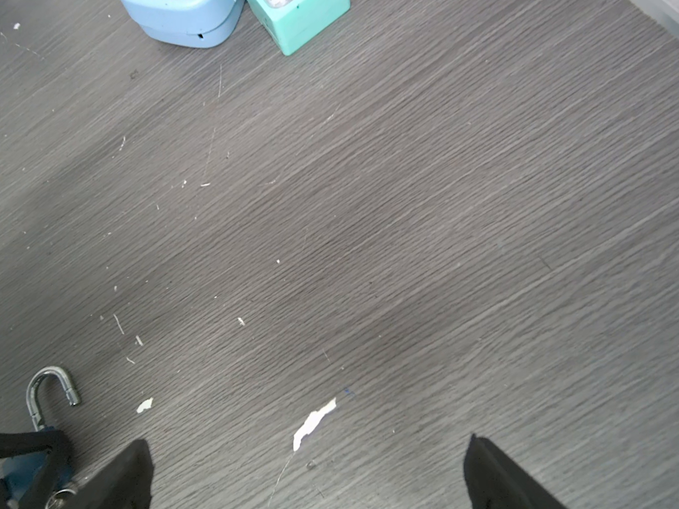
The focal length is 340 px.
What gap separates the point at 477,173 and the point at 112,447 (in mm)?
280

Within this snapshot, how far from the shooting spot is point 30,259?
0.823ft

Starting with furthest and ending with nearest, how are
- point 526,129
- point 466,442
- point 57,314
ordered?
point 57,314
point 526,129
point 466,442

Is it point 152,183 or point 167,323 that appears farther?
point 152,183

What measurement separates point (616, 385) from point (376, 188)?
155 mm

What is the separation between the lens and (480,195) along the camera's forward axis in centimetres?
20.7

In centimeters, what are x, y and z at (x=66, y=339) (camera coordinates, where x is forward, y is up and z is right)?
(22.9, -5.8, -19.9)

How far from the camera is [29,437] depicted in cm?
18.5

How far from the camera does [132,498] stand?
0.250 feet

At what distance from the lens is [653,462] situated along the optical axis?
16.5 centimetres

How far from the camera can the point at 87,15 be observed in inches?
12.05

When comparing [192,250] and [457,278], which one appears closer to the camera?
[457,278]

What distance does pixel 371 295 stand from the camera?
7.97 inches

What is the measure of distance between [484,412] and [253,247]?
161 mm

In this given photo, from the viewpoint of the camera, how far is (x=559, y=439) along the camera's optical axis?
17.2 cm

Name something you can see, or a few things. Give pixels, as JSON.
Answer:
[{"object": "key ring", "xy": [60, 499]}]

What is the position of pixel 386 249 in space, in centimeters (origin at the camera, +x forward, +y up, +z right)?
(20.8, 0.2, 2.7)

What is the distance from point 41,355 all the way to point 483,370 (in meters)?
0.30
